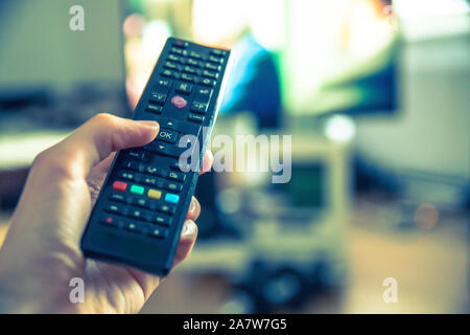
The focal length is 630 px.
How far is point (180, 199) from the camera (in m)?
0.42
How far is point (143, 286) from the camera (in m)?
0.44
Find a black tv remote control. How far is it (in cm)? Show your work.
Pixel: (158, 165)
Edge pixels: (120, 262), (204, 46)
Size in pixels = sqrt((204 - 120)**2 + (262 - 46)**2) = 232 px
True size ~ 15.5 cm
Distance from the camera = focal length * true size / size in pixels = 630 * 15.5 / 232 = 42.1 cm
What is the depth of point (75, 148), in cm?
40.6
